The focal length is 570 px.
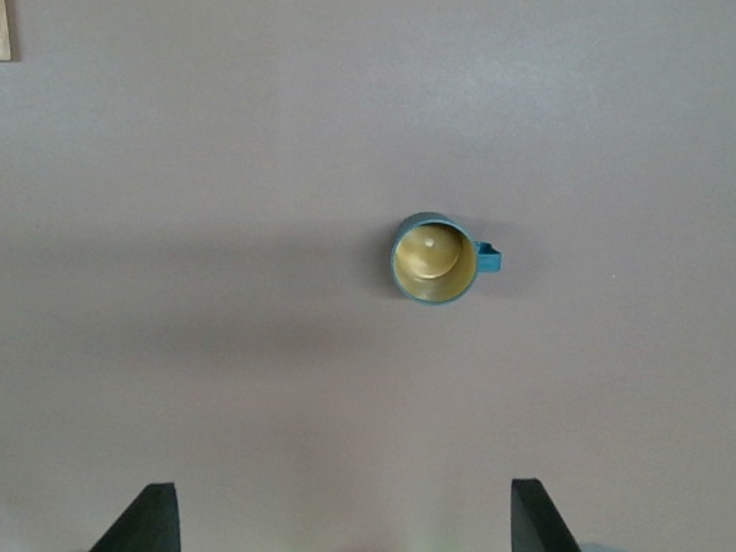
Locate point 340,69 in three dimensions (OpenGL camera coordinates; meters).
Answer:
(-0.029, 0.213, -0.588)

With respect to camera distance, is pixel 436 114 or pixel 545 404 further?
pixel 545 404

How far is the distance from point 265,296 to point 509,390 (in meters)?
0.301

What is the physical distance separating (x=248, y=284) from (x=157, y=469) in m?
0.267

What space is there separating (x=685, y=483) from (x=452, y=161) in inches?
18.72

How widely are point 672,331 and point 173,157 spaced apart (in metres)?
0.584

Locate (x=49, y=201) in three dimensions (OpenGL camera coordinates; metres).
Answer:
(-0.355, 0.083, -0.636)

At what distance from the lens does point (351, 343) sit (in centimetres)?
65.0

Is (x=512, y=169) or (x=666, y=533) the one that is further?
(x=666, y=533)

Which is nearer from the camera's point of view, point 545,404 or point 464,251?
point 464,251

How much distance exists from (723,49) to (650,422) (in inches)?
16.17

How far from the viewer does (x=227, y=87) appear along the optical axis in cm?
59.9

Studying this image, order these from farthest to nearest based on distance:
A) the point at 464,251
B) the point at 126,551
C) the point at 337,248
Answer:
the point at 337,248, the point at 464,251, the point at 126,551

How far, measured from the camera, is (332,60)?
58.6 cm

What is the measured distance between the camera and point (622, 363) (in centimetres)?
63.5

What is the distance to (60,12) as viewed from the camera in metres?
0.593

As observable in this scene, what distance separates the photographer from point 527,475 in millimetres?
672

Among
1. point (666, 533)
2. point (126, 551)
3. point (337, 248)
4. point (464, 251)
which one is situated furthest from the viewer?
point (666, 533)

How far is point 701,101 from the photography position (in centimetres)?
57.2

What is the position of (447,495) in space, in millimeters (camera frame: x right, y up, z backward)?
(97, -268, -684)

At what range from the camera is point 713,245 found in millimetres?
601

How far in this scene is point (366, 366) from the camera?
655 mm

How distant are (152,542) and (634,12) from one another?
0.623m
